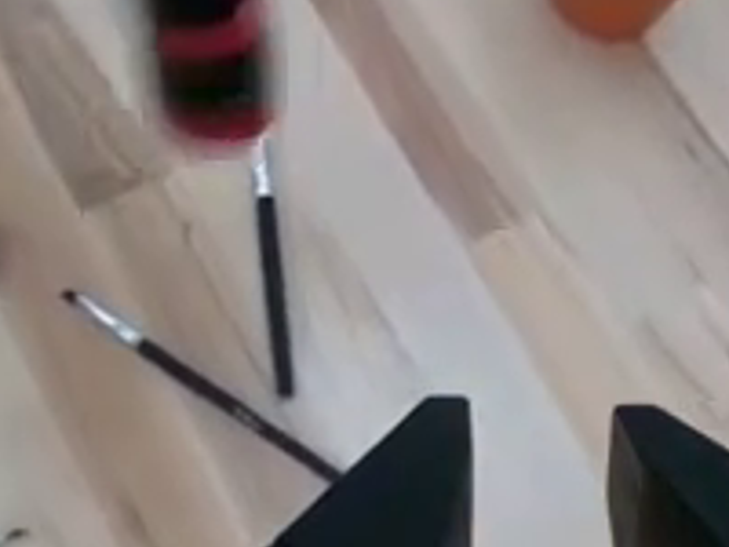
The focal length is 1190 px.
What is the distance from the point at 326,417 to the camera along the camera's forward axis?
0.466m

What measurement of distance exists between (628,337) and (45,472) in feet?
0.781

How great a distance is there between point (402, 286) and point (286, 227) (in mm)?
54

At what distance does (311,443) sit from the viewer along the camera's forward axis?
462 mm

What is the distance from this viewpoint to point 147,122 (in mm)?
500

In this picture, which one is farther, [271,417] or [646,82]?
[646,82]

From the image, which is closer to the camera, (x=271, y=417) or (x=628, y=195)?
(x=271, y=417)

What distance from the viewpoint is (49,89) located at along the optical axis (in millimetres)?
500

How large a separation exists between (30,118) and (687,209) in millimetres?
283

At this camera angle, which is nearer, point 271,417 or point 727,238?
point 271,417

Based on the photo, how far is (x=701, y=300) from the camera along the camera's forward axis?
1.648 ft

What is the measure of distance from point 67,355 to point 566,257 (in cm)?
20.8

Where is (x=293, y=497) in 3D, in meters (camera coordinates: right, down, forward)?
(-0.026, 0.085, 0.454)

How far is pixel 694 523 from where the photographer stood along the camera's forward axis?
7.9 cm

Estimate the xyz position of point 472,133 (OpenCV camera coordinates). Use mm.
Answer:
(48, -62, 517)

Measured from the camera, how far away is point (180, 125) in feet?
1.013

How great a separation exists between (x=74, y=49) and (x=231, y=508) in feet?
0.676

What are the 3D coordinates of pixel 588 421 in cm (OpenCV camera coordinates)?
(9.2, 6.0, 47.8)

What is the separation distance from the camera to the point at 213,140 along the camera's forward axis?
309mm

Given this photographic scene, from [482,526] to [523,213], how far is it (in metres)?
0.135

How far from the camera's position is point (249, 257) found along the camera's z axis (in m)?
0.485
